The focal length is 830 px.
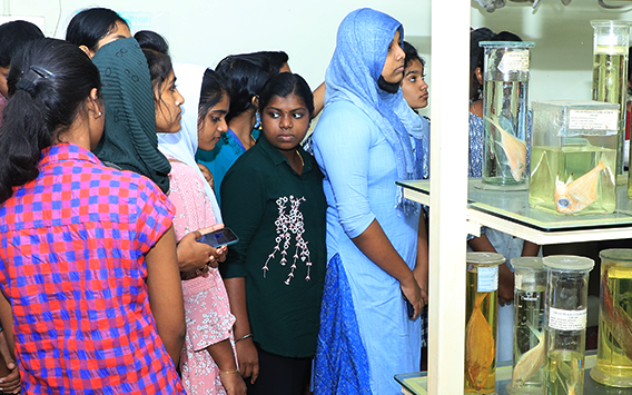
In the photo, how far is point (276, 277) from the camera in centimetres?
241

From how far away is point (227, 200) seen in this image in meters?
2.38

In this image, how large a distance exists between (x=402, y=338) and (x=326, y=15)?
6.81 ft

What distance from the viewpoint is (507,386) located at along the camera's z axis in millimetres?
1702

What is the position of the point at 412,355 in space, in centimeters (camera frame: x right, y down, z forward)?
(29, 47, 246)

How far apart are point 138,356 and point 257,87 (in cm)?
161

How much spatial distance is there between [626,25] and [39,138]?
1057mm

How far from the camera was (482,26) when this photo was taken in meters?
4.16

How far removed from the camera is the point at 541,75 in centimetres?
429

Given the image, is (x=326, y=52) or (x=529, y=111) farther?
(x=326, y=52)

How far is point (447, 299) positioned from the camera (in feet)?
4.67

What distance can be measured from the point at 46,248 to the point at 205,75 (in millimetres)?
1425

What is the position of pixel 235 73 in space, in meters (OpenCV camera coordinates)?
(-0.29, -0.44, 3.00)

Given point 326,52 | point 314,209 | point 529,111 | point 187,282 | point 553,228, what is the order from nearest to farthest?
1. point 553,228
2. point 529,111
3. point 187,282
4. point 314,209
5. point 326,52

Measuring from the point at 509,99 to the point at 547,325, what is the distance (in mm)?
433

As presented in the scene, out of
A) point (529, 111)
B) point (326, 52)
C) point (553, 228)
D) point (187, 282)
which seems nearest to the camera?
point (553, 228)

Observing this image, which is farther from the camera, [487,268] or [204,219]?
[204,219]

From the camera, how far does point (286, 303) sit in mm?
2417

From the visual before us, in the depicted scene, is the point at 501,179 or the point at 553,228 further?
the point at 501,179

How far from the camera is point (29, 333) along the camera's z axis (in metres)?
1.51

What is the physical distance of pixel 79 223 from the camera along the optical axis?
144 cm

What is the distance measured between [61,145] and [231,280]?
0.90m

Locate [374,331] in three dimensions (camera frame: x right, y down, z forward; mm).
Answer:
(169, 383, 2389)
